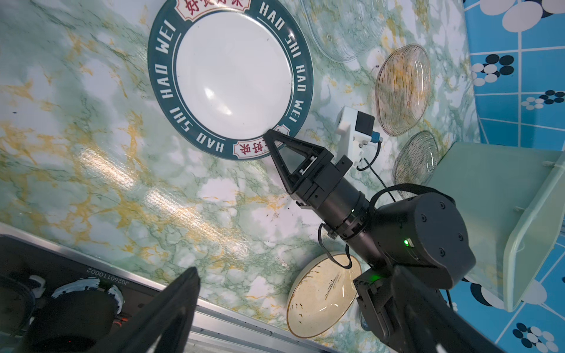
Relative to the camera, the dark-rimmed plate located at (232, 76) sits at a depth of 24.2 cm.
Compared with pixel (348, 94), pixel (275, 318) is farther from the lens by 5.5 cm.
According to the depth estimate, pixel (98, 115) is 19.6 cm from the camera.
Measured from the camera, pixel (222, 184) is 27.1 cm away.
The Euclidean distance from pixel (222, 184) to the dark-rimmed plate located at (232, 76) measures 13.1 cm.
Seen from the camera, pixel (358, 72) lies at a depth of 33.1 cm.
